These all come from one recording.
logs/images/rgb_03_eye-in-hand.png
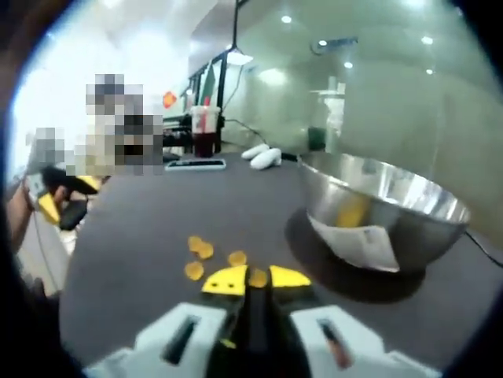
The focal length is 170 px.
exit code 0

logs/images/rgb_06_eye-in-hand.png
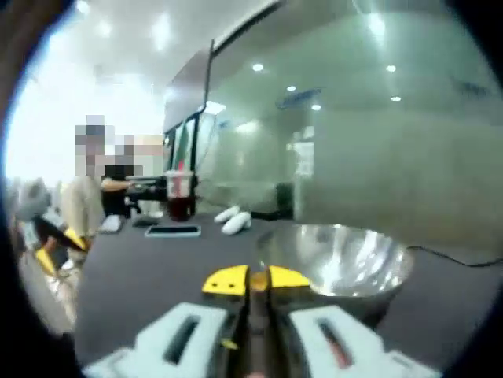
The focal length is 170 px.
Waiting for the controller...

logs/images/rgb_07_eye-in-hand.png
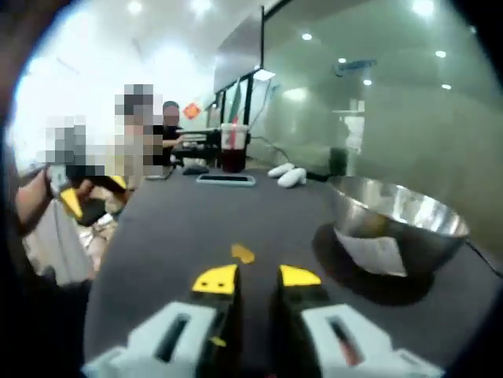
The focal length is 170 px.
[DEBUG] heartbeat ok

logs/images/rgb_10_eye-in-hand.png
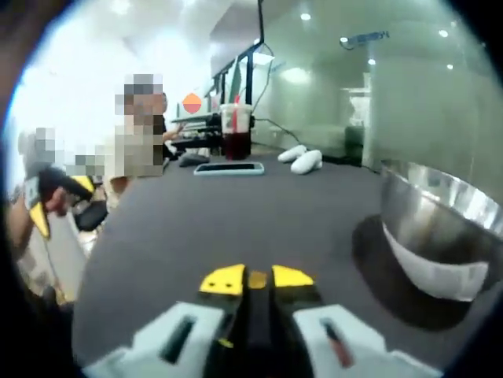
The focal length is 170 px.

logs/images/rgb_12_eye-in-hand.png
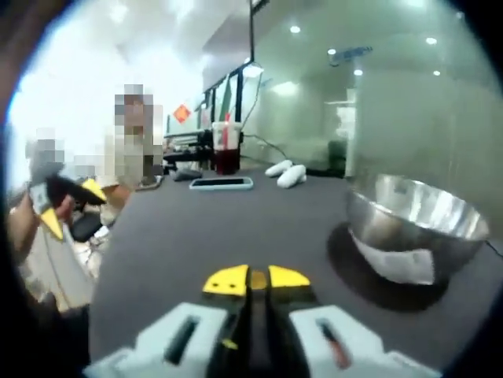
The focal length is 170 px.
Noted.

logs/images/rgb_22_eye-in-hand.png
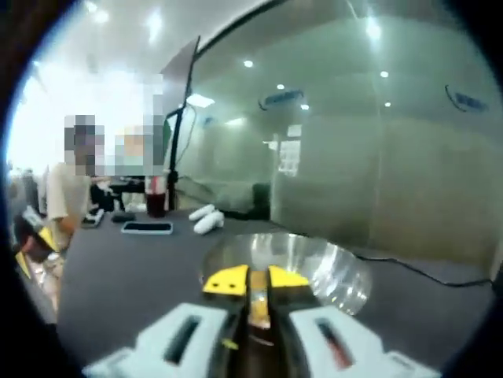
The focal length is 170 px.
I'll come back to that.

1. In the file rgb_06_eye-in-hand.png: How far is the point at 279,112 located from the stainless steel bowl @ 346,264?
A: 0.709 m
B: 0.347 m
A
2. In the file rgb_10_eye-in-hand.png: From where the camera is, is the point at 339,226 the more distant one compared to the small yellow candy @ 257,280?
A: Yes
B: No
A
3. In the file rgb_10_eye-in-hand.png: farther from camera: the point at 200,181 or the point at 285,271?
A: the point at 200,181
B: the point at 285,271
A
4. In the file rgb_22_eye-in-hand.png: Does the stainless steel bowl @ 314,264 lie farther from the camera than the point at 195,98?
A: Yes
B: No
B
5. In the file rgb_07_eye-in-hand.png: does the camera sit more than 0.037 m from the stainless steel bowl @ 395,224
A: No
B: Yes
B
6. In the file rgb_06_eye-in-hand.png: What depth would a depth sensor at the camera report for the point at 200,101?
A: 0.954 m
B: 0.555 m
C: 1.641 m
B
